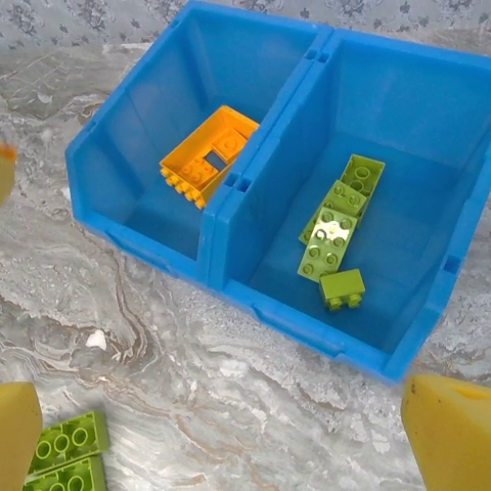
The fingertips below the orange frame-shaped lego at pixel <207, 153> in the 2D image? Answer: Yes.
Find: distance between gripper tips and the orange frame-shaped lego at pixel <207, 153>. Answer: It's 37.3 cm.
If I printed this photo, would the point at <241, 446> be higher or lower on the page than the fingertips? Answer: In the photo, the point at <241, 446> appears lower than the fingertips.
